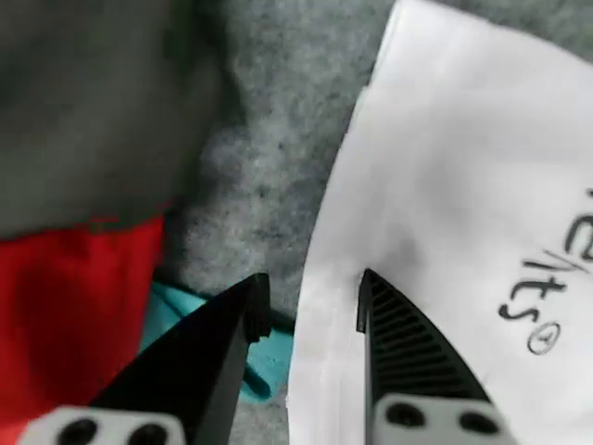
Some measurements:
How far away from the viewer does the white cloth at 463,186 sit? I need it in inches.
4.2 inches.
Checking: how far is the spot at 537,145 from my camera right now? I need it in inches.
3.9 inches.
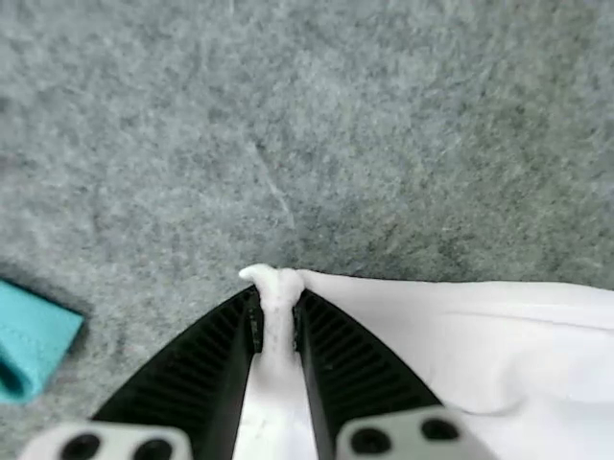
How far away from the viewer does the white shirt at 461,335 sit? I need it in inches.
5.0 inches.
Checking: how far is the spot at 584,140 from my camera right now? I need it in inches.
4.6 inches.
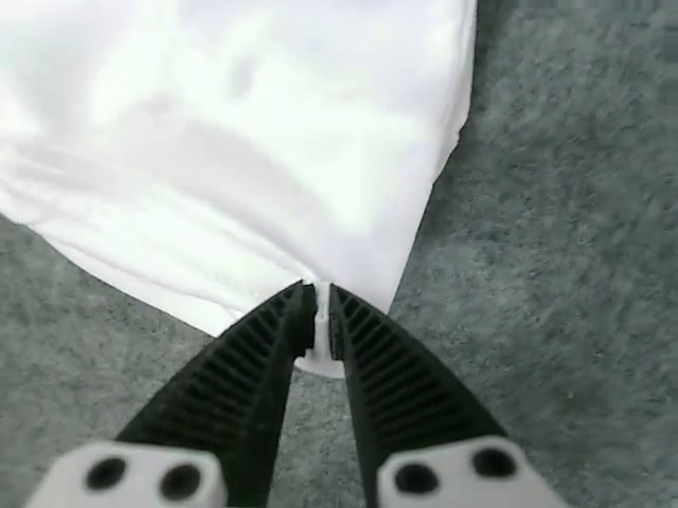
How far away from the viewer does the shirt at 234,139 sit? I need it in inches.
6.1 inches.
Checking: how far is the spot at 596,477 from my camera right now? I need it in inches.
8.4 inches.
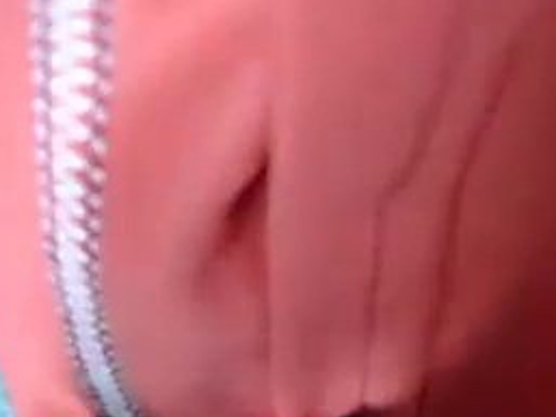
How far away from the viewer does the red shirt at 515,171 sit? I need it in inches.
3.6 inches.
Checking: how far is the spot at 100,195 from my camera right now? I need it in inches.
3.6 inches.
